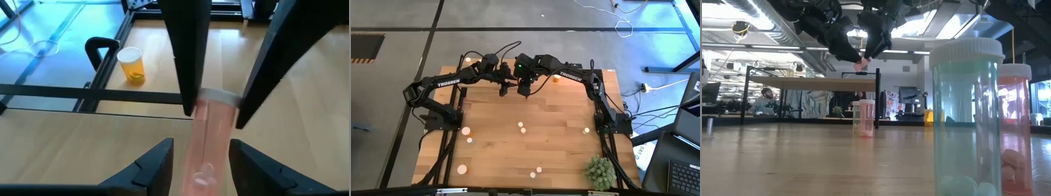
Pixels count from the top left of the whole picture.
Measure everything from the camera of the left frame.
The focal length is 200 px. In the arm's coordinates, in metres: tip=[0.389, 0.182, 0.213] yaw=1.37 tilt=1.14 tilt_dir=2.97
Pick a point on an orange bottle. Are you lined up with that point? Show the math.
Orange bottle: pixel (131, 65)
Where the gripper would land, going straight down: (202, 153)
Error right in the image ~ -0.113 m
Error up in the image ~ 0.259 m
Image right, in the arm's axes = (cos(yaw), sin(yaw)) = (cos(1.37), sin(1.37)) = (0.199, 0.980)
Image up, in the arm's axes = (-sin(yaw), cos(yaw)) = (-0.980, 0.199)
Move = error right * image right + error up * image up = -0.113 * (0.199, 0.980) + 0.259 * (-0.980, 0.199) = (-0.276, -0.059) m
Goal = tip + move = (0.389, 0.182) + (-0.276, -0.059) = (0.113, 0.123) m
Distance to move = sqrt((-0.276)**2 + (-0.059)**2) = 0.282 m
Lined up (within 0.02 m)? 0.282 >= 0.02, so no
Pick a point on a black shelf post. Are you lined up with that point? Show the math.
Black shelf post: pixel (104, 68)
Where the gripper would land, going straight down: (202, 153)
Error right in the image ~ -0.187 m
Error up in the image ~ 0.301 m
Image right, in the arm's axes = (cos(yaw), sin(yaw)) = (cos(1.37), sin(1.37)) = (0.199, 0.980)
Image up, in the arm's axes = (-sin(yaw), cos(yaw)) = (-0.980, 0.199)
Move = error right * image right + error up * image up = -0.187 * (0.199, 0.980) + 0.301 * (-0.980, 0.199) = (-0.332, -0.123) m
Goal = tip + move = (0.389, 0.182) + (-0.332, -0.123) = (0.057, 0.059) m
Distance to move = sqrt((-0.332)**2 + (-0.123)**2) = 0.354 m
Lined up (within 0.02 m)? 0.354 >= 0.02, so no
